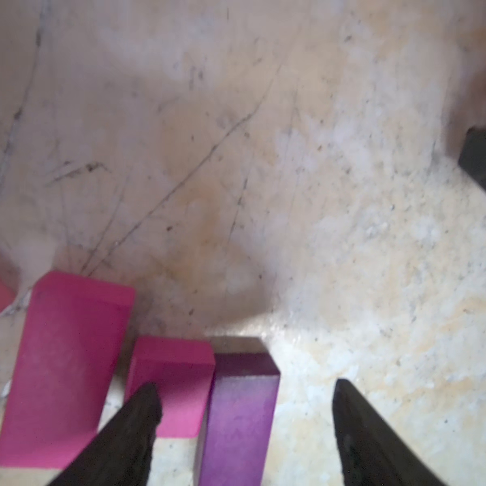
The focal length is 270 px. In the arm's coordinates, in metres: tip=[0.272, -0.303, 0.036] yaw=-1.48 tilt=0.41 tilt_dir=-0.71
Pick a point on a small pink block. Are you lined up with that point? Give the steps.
Small pink block: at (175, 379)
Spot straight below the gripper: (232, 369)
Error right in the picture ≈ -0.023 m
Error up in the picture ≈ 0.003 m
Picture right, in the arm's axes = (cos(yaw), sin(yaw)) = (cos(-1.48), sin(-1.48)) = (0.091, -0.996)
Picture up, in the arm's axes = (-sin(yaw), cos(yaw)) = (0.996, 0.091)
Move = error right × picture right + error up × picture up = -0.023 × (0.091, -0.996) + 0.003 × (0.996, 0.091) = (0.001, 0.023) m
Goal = tip + move = (0.272, -0.303) + (0.001, 0.023) = (0.273, -0.280) m
Distance to move = √(0.001² + 0.023²) = 0.023 m
Lined up (within 0.02 m)? 0.023 ≥ 0.02, so no
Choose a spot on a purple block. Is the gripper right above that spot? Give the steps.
Purple block: at (238, 420)
Spot straight below the gripper: (232, 369)
Error right in the picture ≈ 0.001 m
Error up in the picture ≈ -0.021 m
Picture right, in the arm's axes = (cos(yaw), sin(yaw)) = (cos(-1.48), sin(-1.48)) = (0.091, -0.996)
Picture up, in the arm's axes = (-sin(yaw), cos(yaw)) = (0.996, 0.091)
Move = error right × picture right + error up × picture up = 0.001 × (0.091, -0.996) + (-0.021) × (0.996, 0.091) = (-0.021, -0.003) m
Goal = tip + move = (0.272, -0.303) + (-0.021, -0.003) = (0.251, -0.306) m
Distance to move = √((-0.021)² + (-0.003)²) = 0.021 m
Lined up (within 0.02 m)? 0.021 ≥ 0.02, so no
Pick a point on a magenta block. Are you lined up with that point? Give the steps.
Magenta block: at (60, 369)
Spot straight below the gripper: (232, 369)
Error right in the picture ≈ -0.058 m
Error up in the picture ≈ 0.013 m
Picture right, in the arm's axes = (cos(yaw), sin(yaw)) = (cos(-1.48), sin(-1.48)) = (0.091, -0.996)
Picture up, in the arm's axes = (-sin(yaw), cos(yaw)) = (0.996, 0.091)
Move = error right × picture right + error up × picture up = -0.058 × (0.091, -0.996) + 0.013 × (0.996, 0.091) = (0.008, 0.059) m
Goal = tip + move = (0.272, -0.303) + (0.008, 0.059) = (0.280, -0.244) m
Distance to move = √(0.008² + 0.059²) = 0.060 m
Lined up (within 0.02 m)? 0.060 ≥ 0.02, so no
